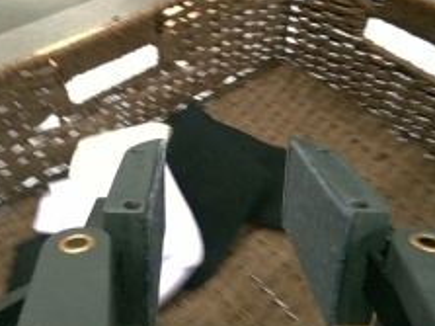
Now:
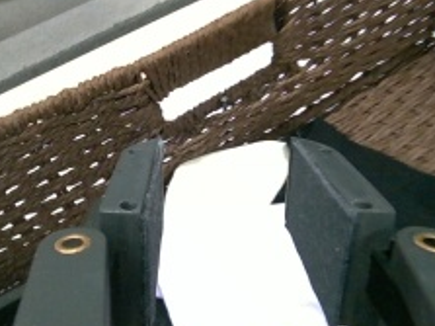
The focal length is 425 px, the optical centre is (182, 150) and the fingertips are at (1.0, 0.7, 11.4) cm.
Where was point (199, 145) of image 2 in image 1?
[99, 123]
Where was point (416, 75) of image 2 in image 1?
[273, 79]
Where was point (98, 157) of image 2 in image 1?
[15, 125]
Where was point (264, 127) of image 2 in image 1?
[154, 113]
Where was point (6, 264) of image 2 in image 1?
out of view
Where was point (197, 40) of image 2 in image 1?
[95, 38]
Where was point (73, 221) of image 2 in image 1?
out of view
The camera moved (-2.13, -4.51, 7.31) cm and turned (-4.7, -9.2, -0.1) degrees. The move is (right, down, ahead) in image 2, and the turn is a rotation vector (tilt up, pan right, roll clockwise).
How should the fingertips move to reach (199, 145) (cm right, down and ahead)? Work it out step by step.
Same point in image 1: (99, 123)
Lens distortion: small
Without the rotation = (99, 123) rotated by (4.7, 9.2, 0.1) degrees = (168, 88)
Disparity in y = 88 − 145 = -57 px
Pixels from centre = 88 − 150 = -62 px
Depth = (focal length × move down − pixels from centre × move ahead) / disparity = (425 × (-4.51) − (-62) × 7.31) / (-57) = (-1916.75 − (-453.22)) / (-57) = -1463.53 / (-57) = 25.7 cm
Right of the camera = (x − centre x) × depth / focal length = (199 − 182) × 25.7 / 425 = 1.0 cm
Down from the camera = (y − centre y) × depth / focal length = (145 − 150) × 25.7 / 425 = -0.3 cm
From the fingertips = (right, down, depth) − fingertips = (1.0, -0.3, 25.7) − (1.0, 0.7, 11.4) = (0.0, -1.0, 14.3) cm
Between the fingers? no
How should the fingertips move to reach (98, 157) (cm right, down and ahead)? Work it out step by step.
Same point in image 1: (15, 125)
Lens distortion: small
Without the rotation = (15, 125) rotated by (4.7, 9.2, 0.1) degrees = (89, 92)
Disparity in y = 92 − 157 = -65 px
Pixels from centre = 92 − 150 = -58 px
Depth = (focal length × move down − pixels from centre × move ahead) / disparity = (425 × (-4.51) − (-58) × 7.31) / (-65) = (-1916.75 − (-423.98)) / (-65) = -1492.77 / (-65) = 23.0 cm
Right of the camera = (x − centre x) × depth / focal length = (98 − 182) × 23.0 / 425 = -4.5 cm
Down from the camera = (y − centre y) × depth / focal length = (157 − 150) × 23.0 / 425 = 0.4 cm
From the fingertips = (right, down, depth) − fingertips = (-4.5, 0.4, 23.0) − (1.0, 0.7, 11.4) = (-5.5, -0.3, 11.6) cm
Between the fingers? no
